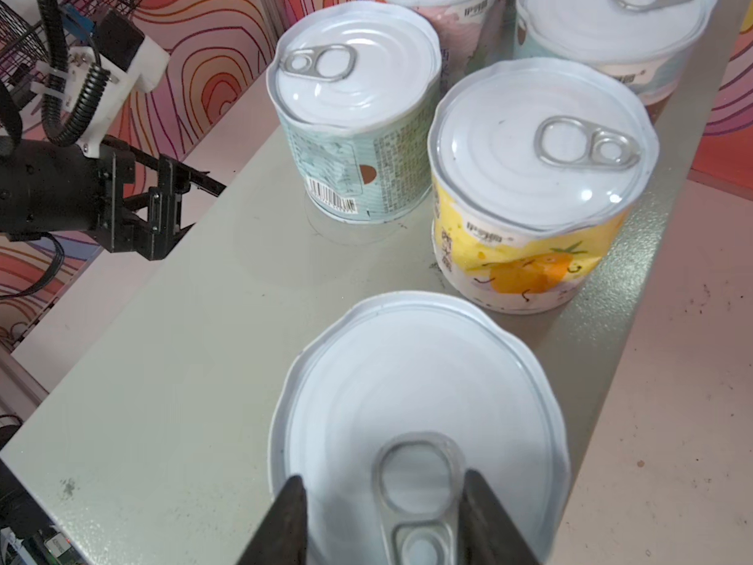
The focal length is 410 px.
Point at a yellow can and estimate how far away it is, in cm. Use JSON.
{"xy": [542, 135], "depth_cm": 14.5}
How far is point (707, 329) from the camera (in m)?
0.50
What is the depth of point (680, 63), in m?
0.16
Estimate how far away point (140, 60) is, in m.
0.29
